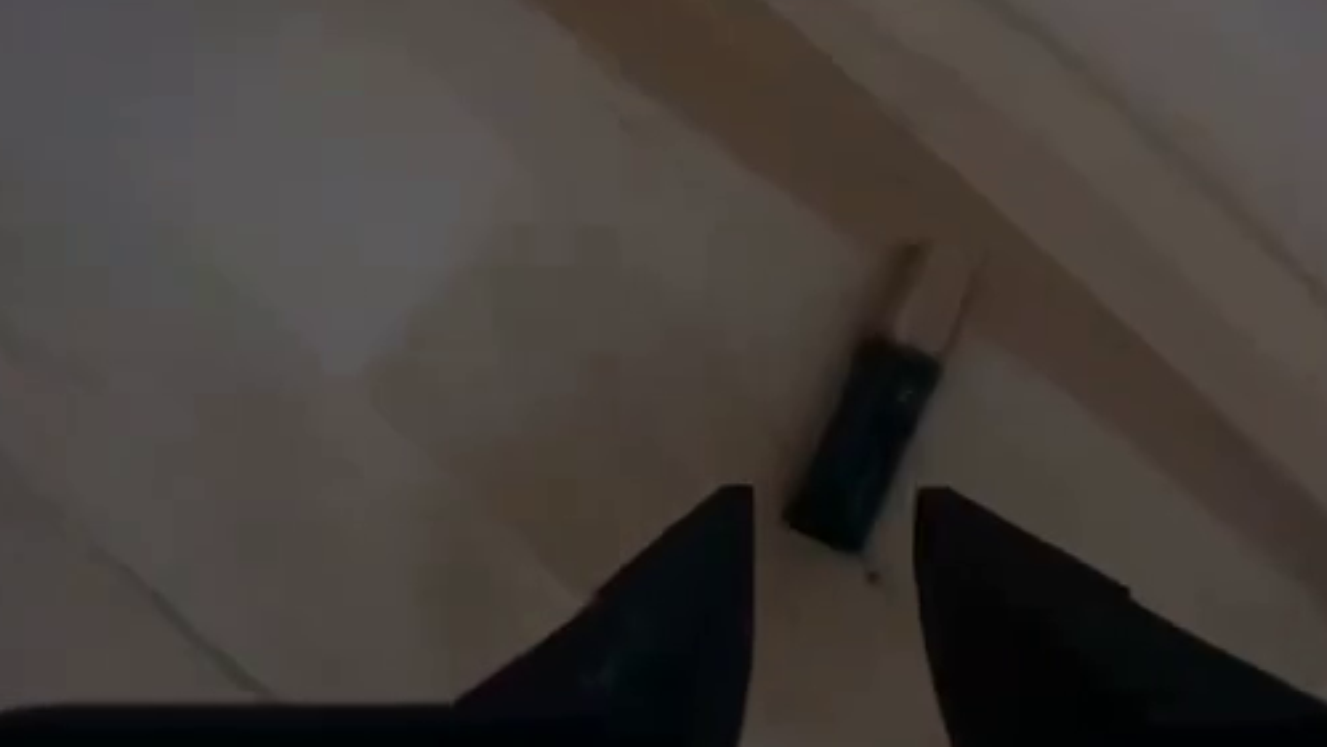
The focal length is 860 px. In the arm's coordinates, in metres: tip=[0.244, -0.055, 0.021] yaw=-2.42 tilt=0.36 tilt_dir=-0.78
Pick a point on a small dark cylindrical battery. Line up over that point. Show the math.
Small dark cylindrical battery: at (873, 426)
Going straight down, the gripper lands at: (828, 489)
Offset right in the picture ≈ 0.007 m
Offset up in the picture ≈ 0.010 m
Picture right, in the arm's axes = (cos(yaw), sin(yaw)) = (cos(-2.42), sin(-2.42)) = (-0.751, -0.661)
Picture up, in the arm's axes = (-sin(yaw), cos(yaw)) = (0.661, -0.751)
Move = offset right * picture right + offset up * picture up = 0.007 * (-0.751, -0.661) + 0.010 * (0.661, -0.751) = (0.001, -0.012) m
Target = tip + move = (0.244, -0.055) + (0.001, -0.012) = (0.245, -0.067) m
Distance to move = sqrt(0.001^2 + (-0.012)^2) = 0.012 m
Already lined up (within 0.02 m)? 0.012 < 0.02, so yes
